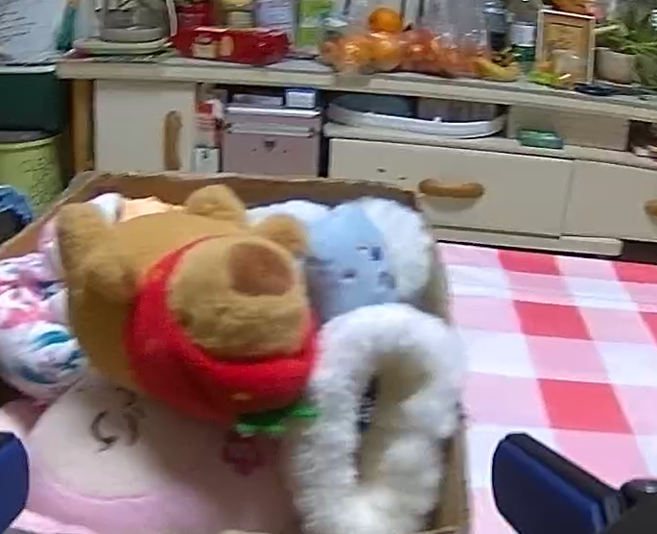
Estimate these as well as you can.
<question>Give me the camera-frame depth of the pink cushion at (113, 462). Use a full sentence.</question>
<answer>The range from the camera to the pink cushion at (113, 462) is 21.9 centimetres.</answer>
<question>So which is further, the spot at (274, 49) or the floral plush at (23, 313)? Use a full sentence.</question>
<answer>Between the floral plush at (23, 313) and the spot at (274, 49), the one that lies farther from the camera is the spot at (274, 49).</answer>
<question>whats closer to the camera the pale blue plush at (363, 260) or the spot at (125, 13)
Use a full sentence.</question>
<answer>Of the spot at (125, 13) and the pale blue plush at (363, 260), the one nearer the lens is the pale blue plush at (363, 260).</answer>
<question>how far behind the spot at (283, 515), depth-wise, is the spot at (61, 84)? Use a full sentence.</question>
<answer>The extra depth of the spot at (61, 84) over the spot at (283, 515) is 129.7 centimetres.</answer>
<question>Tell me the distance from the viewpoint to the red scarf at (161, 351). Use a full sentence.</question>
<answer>The scene depth at the red scarf at (161, 351) is 20.0 centimetres.</answer>
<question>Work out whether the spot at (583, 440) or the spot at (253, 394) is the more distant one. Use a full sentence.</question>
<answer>From the camera's viewpoint, the farther of the spot at (583, 440) and the spot at (253, 394) is the spot at (583, 440).</answer>
